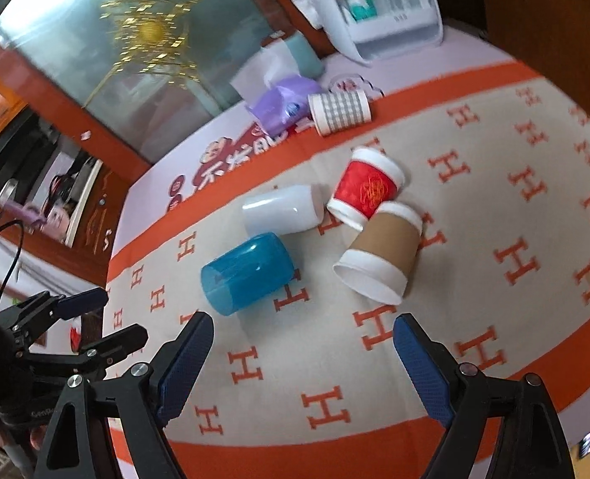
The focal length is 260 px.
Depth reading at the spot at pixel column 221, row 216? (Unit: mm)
About 444 mm
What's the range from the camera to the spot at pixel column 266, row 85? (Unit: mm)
About 435 mm
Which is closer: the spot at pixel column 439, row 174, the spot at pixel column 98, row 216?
The spot at pixel column 439, row 174
